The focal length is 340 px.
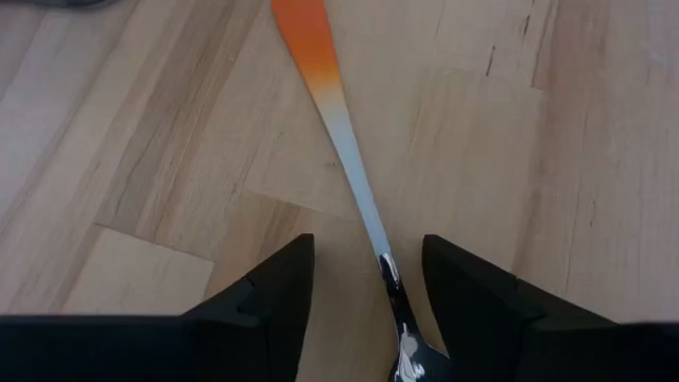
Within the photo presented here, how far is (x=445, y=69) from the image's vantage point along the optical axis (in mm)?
126

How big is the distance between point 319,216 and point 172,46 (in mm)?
89

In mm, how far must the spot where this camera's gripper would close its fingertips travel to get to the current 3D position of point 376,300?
15

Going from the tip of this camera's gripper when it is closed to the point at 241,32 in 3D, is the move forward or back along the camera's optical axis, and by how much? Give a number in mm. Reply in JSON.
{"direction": "forward", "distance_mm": 23}

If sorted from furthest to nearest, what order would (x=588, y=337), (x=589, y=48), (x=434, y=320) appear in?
(x=589, y=48)
(x=434, y=320)
(x=588, y=337)

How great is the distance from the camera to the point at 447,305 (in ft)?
0.29

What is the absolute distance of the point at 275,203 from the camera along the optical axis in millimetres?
116

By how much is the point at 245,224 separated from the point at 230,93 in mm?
49

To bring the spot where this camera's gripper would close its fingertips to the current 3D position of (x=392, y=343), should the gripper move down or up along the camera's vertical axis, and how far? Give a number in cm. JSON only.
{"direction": "down", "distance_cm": 2.7}

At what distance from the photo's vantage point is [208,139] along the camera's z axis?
122 millimetres

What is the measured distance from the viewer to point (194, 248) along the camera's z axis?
4.43 inches

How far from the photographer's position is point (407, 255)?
0.11 metres

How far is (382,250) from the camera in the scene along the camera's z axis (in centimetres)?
11.1

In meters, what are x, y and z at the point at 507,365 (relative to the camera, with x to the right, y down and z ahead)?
(0.031, 0.032, 0.063)

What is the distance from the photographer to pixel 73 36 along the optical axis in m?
0.13

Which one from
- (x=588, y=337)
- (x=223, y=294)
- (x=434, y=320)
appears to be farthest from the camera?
(x=434, y=320)

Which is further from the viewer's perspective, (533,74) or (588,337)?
(533,74)

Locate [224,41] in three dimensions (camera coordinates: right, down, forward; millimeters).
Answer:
(-45, -59, 131)

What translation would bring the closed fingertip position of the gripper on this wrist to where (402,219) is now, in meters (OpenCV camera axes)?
(0.010, -0.011, 0.004)

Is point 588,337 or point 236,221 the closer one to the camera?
point 588,337

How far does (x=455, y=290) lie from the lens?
0.08m

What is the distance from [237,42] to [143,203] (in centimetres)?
6.9

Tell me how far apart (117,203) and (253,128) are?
0.05 metres

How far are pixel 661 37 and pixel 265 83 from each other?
5.82 inches

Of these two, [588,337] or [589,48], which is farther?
[589,48]

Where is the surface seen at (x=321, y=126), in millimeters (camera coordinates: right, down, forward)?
(-7, -24, 122)

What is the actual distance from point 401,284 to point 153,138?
0.10 m
